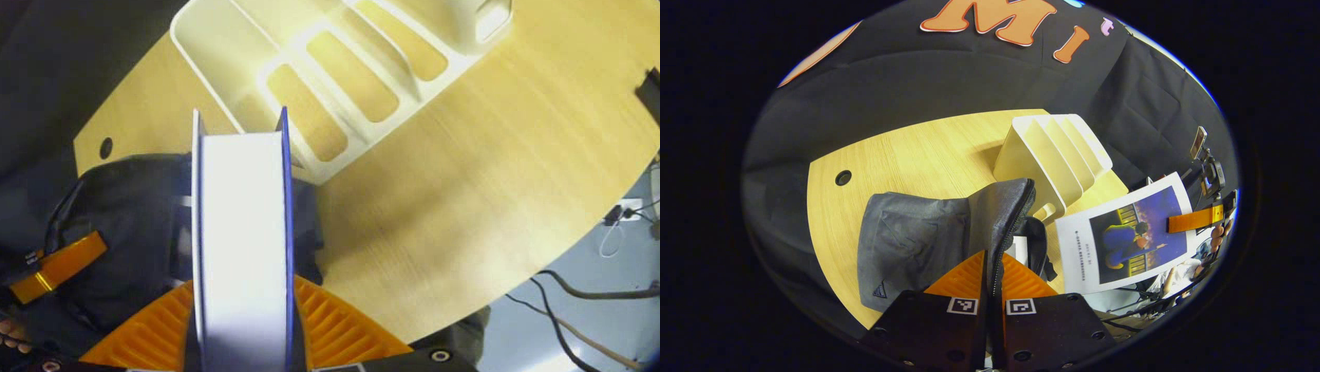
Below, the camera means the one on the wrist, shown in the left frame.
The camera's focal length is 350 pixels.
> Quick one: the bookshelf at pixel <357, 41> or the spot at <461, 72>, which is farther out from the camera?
That's the bookshelf at pixel <357, 41>.
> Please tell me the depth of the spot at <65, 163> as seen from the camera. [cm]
The camera is 68.7 centimetres from the spot at <65, 163>.
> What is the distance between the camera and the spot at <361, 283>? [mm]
Around 375 millimetres.
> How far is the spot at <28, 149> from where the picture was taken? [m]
It's about 0.617 metres away.
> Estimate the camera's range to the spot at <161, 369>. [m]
Roughly 0.075 metres from the viewpoint.
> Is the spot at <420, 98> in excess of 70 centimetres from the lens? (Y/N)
N
